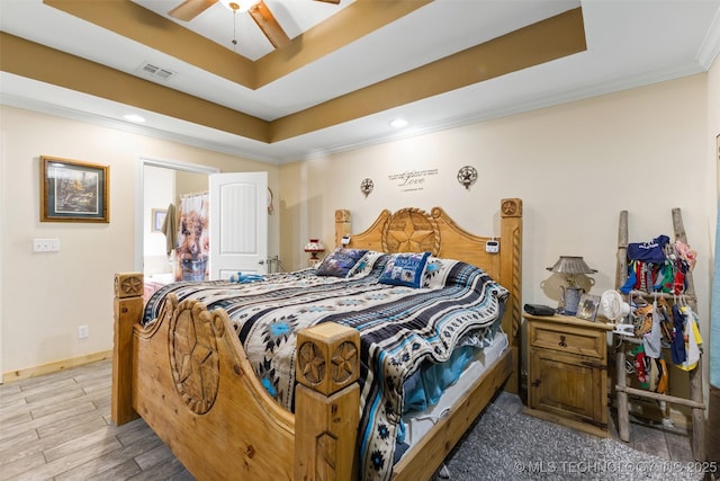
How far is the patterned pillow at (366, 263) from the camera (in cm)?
305.9
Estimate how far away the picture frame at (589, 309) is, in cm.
217.0
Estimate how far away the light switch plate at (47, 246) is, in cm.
283.6
